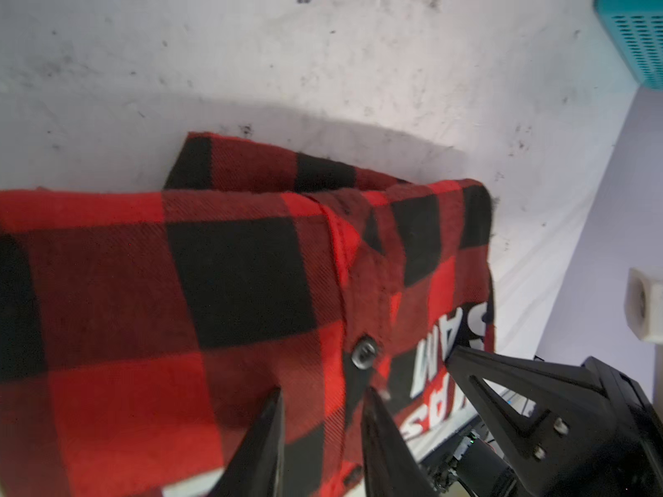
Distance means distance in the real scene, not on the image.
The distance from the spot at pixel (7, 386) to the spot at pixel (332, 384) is 9.6 cm.
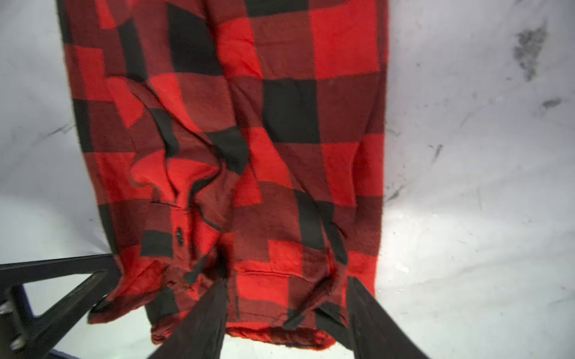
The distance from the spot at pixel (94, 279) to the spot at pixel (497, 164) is 29.7 cm.
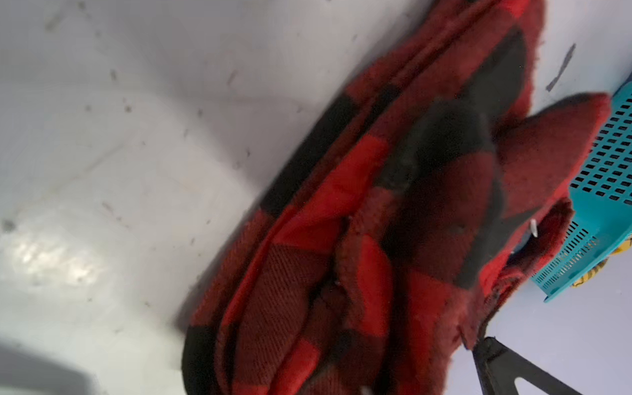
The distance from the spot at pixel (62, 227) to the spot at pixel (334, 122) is 7.4 cm.
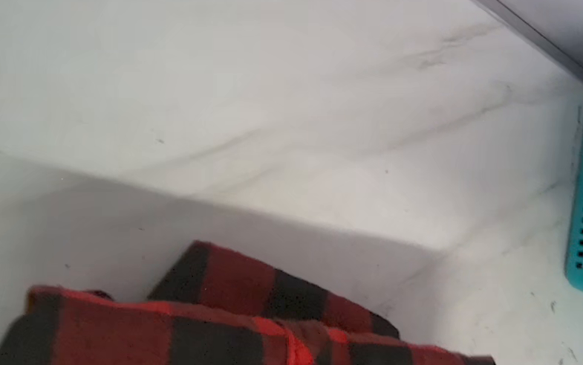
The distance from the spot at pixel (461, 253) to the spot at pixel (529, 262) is 9.3 cm.
